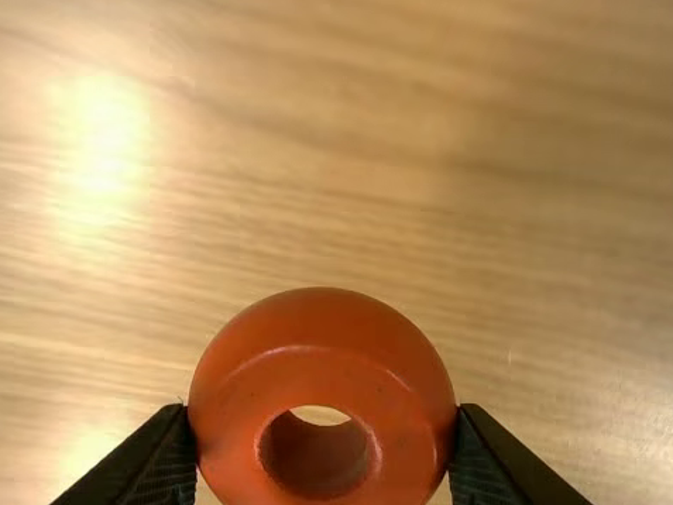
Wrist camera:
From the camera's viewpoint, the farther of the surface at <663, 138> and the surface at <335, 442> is the surface at <663, 138>.
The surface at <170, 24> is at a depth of 0.16 m.
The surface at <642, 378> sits 0.19 m from the camera.
